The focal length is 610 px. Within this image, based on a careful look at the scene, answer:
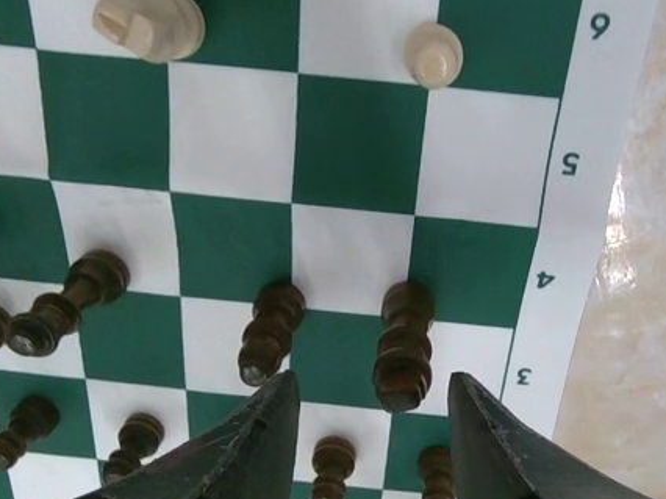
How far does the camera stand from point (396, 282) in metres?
0.196

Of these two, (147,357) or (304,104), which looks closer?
(304,104)

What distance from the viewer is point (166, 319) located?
0.212 meters

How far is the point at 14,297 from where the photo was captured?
0.217 meters

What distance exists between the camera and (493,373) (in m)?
0.203

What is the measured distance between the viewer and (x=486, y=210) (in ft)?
0.601

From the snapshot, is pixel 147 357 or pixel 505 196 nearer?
pixel 505 196

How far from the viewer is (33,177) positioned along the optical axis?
198 millimetres

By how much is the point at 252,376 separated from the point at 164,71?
0.090 meters

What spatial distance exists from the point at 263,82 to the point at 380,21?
3.7 centimetres

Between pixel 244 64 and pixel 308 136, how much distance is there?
0.026m

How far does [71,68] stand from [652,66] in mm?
163

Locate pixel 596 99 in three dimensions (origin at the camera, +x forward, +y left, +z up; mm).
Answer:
(169, -74, 42)

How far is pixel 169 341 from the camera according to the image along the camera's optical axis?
8.47 inches

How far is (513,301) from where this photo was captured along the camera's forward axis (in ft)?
0.632

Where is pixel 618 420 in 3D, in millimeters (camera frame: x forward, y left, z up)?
(205, -101, -60)

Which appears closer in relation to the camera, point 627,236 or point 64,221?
point 627,236

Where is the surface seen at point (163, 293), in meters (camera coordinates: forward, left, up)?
(0.209, 0.056, -0.015)

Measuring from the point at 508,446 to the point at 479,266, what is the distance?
0.102 metres

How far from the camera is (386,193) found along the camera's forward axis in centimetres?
18.5

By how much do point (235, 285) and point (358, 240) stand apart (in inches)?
1.74

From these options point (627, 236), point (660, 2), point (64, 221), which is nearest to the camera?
point (660, 2)

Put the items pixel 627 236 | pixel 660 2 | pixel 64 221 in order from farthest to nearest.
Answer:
pixel 64 221, pixel 627 236, pixel 660 2
